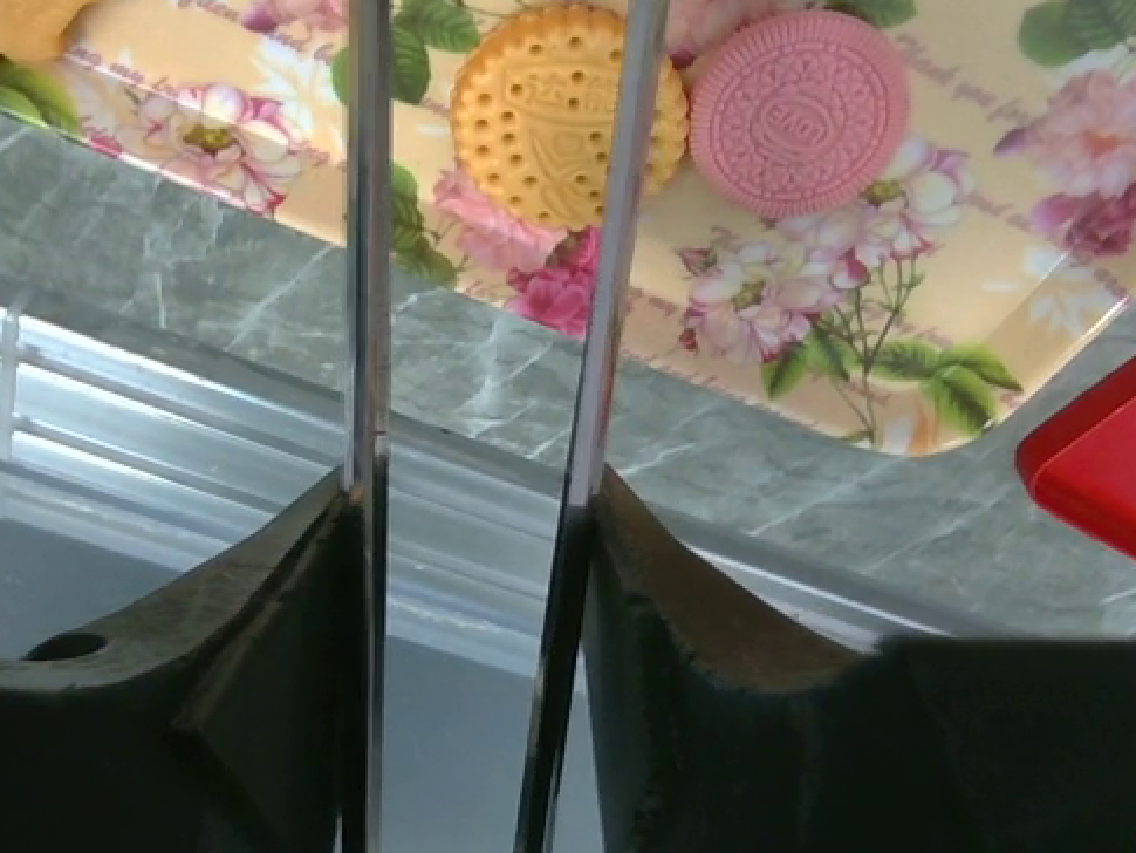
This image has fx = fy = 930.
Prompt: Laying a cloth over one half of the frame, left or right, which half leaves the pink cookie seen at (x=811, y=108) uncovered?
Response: left

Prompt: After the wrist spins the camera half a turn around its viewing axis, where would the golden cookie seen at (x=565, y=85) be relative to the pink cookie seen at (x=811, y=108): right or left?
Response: right

